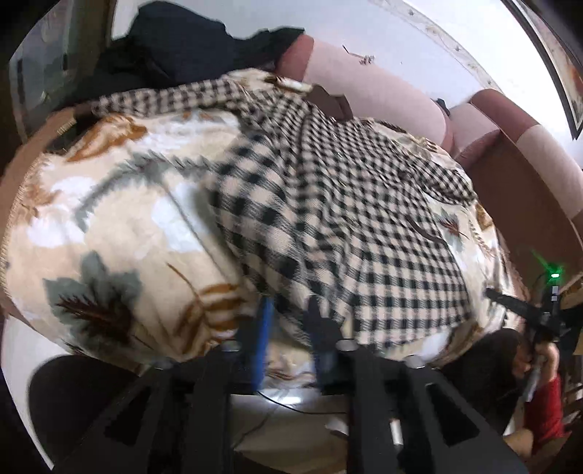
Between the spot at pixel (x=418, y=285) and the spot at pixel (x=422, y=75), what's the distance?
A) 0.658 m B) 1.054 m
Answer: B)
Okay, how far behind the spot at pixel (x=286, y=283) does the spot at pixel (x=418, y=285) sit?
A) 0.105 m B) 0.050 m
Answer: A)
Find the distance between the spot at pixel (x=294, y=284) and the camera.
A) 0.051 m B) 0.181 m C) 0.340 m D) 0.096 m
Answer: B)
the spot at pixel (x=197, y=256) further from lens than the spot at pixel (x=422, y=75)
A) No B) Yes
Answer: A)
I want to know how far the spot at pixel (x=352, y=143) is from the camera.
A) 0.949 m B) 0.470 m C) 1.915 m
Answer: B)
